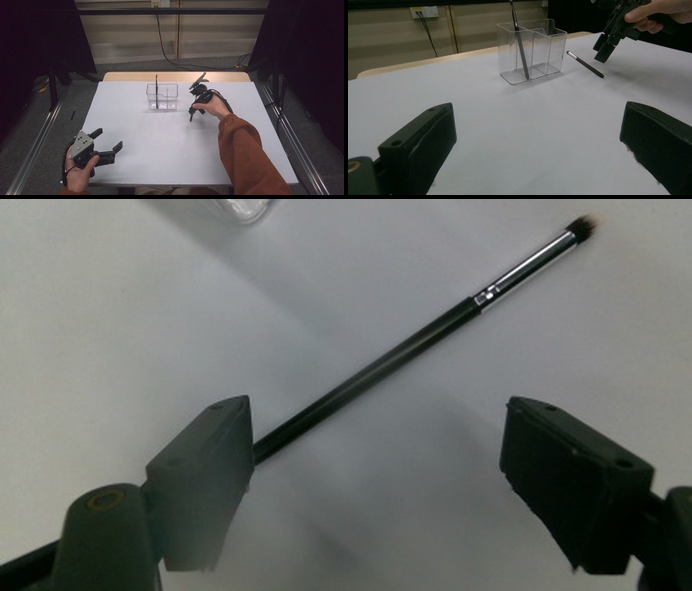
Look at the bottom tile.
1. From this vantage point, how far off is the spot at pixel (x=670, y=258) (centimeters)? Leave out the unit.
12.3
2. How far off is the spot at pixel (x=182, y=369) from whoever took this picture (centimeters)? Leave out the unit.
13.4
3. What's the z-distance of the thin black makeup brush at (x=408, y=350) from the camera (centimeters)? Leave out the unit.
12.5
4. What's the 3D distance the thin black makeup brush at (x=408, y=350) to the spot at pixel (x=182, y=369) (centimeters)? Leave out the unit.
8.5
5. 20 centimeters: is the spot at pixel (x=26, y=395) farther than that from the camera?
no
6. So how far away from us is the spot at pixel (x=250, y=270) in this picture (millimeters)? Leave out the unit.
132
